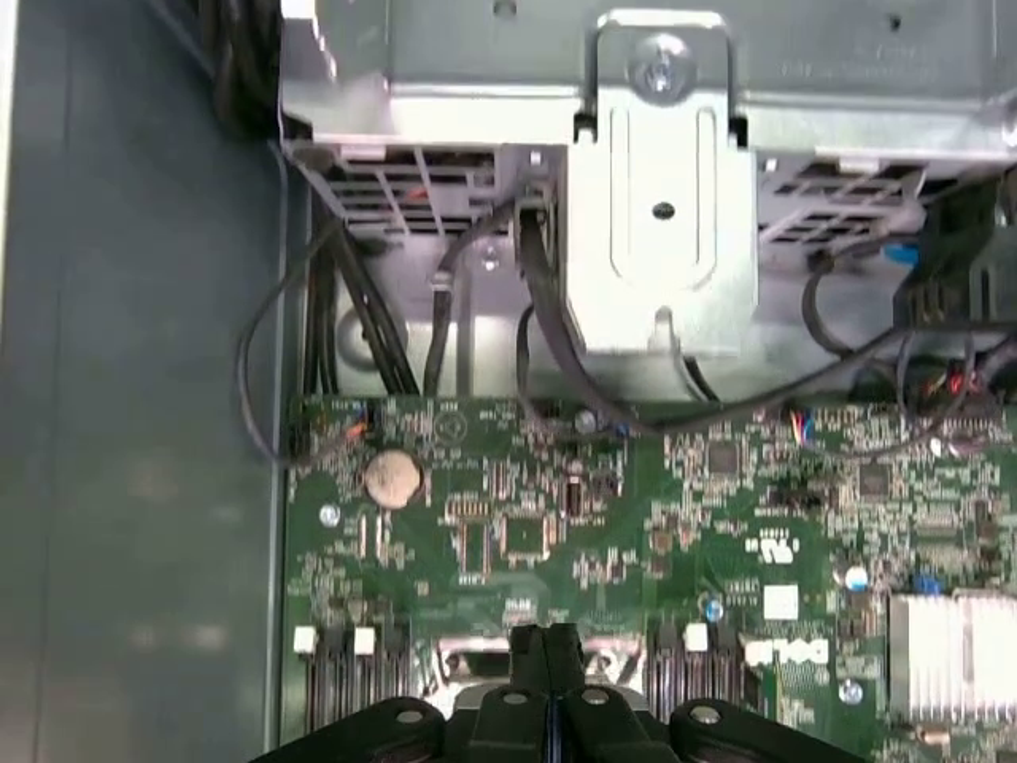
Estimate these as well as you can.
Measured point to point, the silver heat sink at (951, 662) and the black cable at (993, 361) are 0.11 meters apart.
